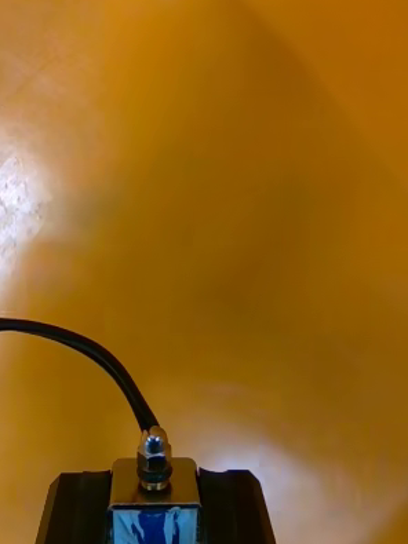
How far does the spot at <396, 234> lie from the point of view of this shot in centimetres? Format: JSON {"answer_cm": 12.9}
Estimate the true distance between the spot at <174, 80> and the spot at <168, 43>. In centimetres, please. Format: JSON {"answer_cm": 0.8}
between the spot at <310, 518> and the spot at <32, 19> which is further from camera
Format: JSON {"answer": "spot at <310, 518>"}
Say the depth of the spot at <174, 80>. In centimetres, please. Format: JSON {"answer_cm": 11.0}
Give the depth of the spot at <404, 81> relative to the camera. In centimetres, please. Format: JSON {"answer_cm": 11.9}
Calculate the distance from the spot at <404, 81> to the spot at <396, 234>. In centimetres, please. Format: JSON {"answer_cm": 3.4}
